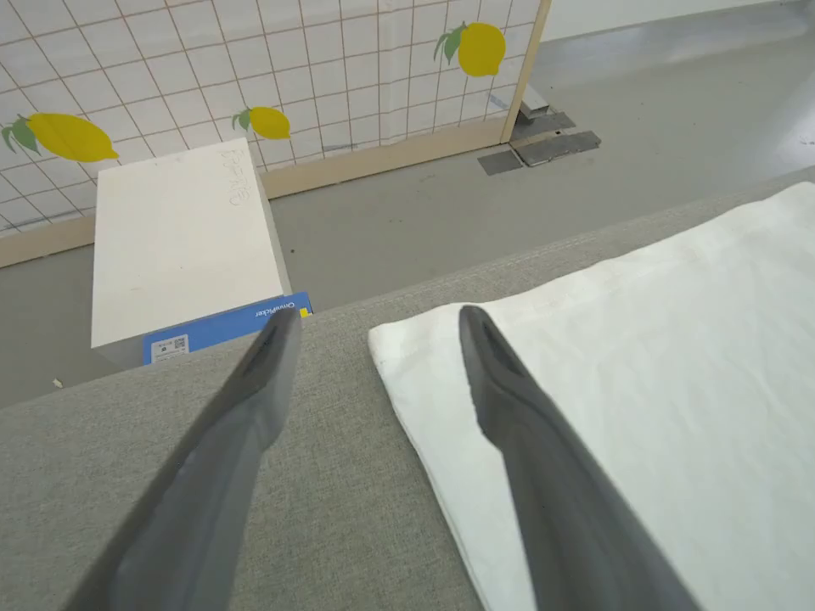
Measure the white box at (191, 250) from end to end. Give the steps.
Actual size ≈ 23.4 cm
Opposite edges: (93, 274), (274, 230)
Apparent size = √((274 − 93)² + (274 − 230)²) = 186 px
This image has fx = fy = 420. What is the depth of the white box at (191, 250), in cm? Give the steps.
Distance from the camera = focal length × actual size / apparent size = 420 × 23.4 / 186 = 52.8 cm
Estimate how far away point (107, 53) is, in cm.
48.2
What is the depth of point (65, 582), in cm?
17.2
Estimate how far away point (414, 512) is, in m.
0.177
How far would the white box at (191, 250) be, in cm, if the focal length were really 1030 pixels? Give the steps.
Distance from the camera = focal length × actual size / apparent size = 1030 × 23.4 / 186 = 129.6 cm
